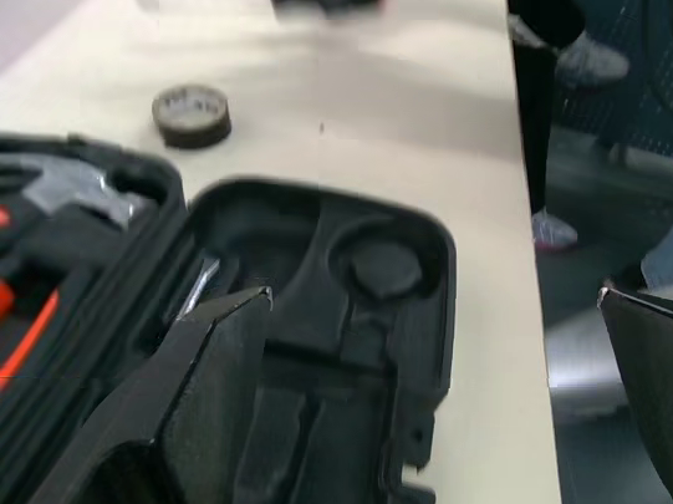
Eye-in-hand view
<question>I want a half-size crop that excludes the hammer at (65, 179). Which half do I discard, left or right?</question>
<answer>left</answer>
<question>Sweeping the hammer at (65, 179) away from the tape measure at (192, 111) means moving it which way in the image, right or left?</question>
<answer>left</answer>
